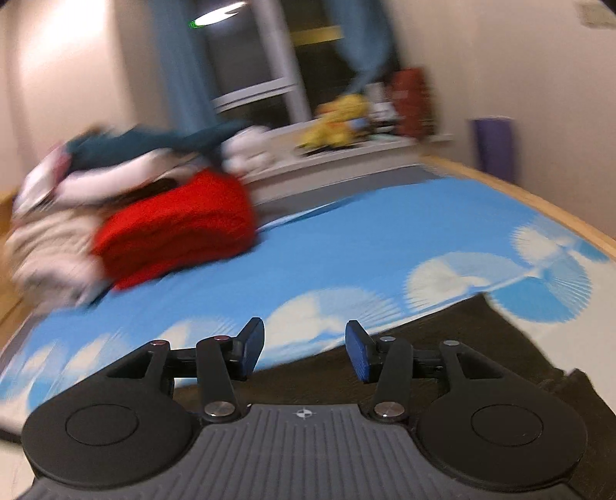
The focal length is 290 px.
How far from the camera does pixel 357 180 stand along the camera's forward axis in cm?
126.5

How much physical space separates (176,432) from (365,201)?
3.329ft

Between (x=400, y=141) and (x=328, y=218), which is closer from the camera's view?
(x=328, y=218)

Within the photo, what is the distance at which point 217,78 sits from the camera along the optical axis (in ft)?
5.975

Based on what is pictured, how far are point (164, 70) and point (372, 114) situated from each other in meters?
1.411

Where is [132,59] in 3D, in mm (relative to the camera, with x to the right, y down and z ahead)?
(-1052, -1202, 1184)

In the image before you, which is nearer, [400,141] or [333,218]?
[333,218]

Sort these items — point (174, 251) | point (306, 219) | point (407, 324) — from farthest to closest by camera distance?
point (306, 219), point (174, 251), point (407, 324)

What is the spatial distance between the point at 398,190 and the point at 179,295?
831mm

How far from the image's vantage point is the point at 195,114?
1.604 meters

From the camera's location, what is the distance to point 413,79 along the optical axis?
108.2 centimetres

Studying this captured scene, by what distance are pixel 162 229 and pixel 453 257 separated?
0.786m

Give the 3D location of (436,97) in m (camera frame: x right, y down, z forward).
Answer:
(0.626, -0.771, 1.121)

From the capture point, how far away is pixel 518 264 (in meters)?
0.481

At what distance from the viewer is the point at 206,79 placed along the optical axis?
1625 millimetres

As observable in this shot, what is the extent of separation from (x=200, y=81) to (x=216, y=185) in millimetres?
1212

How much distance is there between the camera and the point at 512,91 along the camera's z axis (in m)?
0.825

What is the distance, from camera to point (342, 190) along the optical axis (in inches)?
46.44

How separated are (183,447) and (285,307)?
55.4cm

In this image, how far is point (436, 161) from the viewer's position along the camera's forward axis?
1.157 m

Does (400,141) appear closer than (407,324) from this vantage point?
No

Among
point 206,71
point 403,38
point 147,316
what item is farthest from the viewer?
point 206,71

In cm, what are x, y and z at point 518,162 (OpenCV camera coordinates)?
(92.9, -41.9, 95.7)
